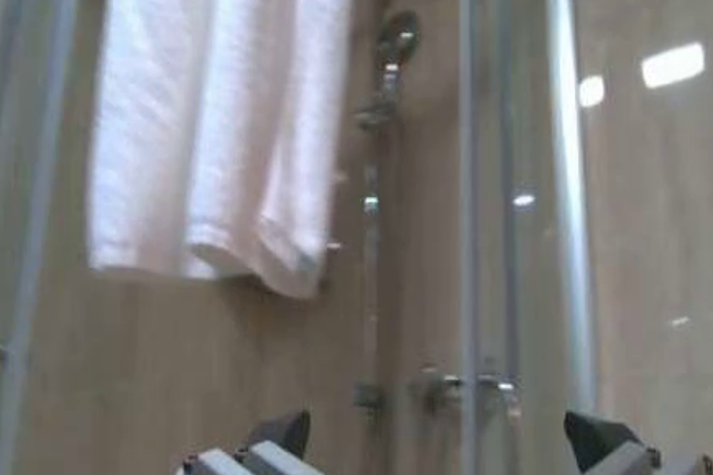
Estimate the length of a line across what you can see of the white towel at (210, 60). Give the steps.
True size ≈ 21.3 cm
Opposite edges: (105, 51), (345, 73)
Apparent size = sqrt((345 - 105)^2 + (73 - 51)^2) = 241 px
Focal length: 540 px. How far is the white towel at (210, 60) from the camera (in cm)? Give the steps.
Distance = focal length * true size / apparent size = 540 * 21.3 / 241 = 47.7 cm
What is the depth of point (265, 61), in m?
0.477
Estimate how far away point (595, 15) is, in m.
1.124
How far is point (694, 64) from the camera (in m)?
1.002
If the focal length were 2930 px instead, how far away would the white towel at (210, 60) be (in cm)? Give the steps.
Distance = focal length * true size / apparent size = 2930 * 21.3 / 241 = 259.0 cm
